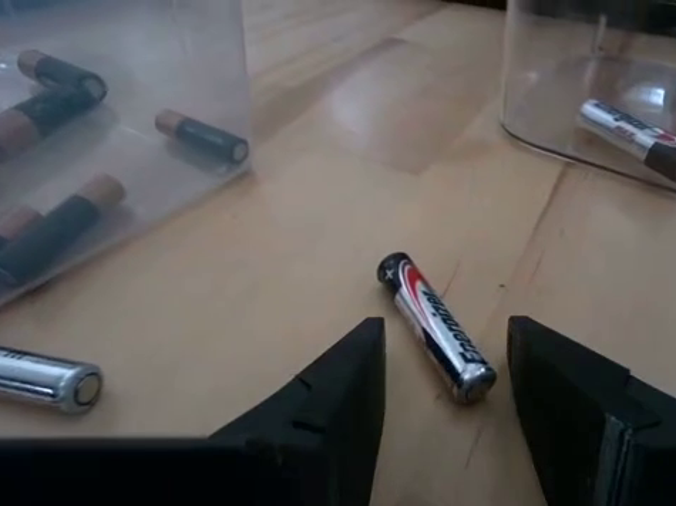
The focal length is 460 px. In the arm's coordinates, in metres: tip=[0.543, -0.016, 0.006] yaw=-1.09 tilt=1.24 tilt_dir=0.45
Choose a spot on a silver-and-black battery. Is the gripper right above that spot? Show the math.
Silver-and-black battery: at (436, 327)
Where the gripper would land: (441, 340)
Offset right in the image ≈ -0.001 m
Offset up in the image ≈ 0.003 m
Image right, in the arm's axes = (cos(yaw), sin(yaw)) = (cos(-1.09), sin(-1.09)) = (0.462, -0.887)
Image up, in the arm's axes = (-sin(yaw), cos(yaw)) = (0.887, 0.462)
Move = offset right · image right + offset up · image up = -0.001 · (0.462, -0.887) + 0.003 · (0.887, 0.462) = (0.002, 0.002) m
Goal = tip + move = (0.543, -0.016) + (0.002, 0.002) = (0.545, -0.014) m
Length of the move = √(0.002² + 0.002²) = 0.003 m
Lined up (within 0.02 m)? 0.003 < 0.02, so yes
